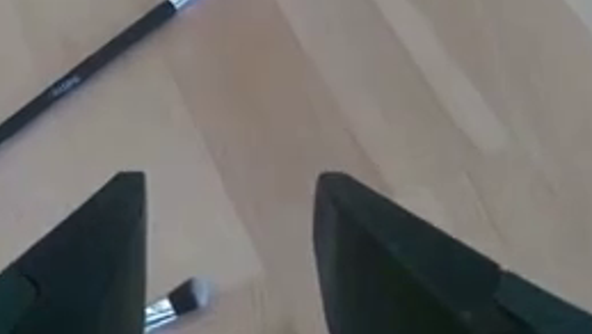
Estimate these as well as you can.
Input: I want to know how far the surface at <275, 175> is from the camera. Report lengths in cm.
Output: 25.8
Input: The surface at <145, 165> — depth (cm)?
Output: 25.8
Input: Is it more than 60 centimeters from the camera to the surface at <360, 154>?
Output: no
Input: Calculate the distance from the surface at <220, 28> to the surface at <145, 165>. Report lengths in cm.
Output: 6.2
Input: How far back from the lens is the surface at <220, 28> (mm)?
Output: 282
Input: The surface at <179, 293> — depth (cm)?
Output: 23.4
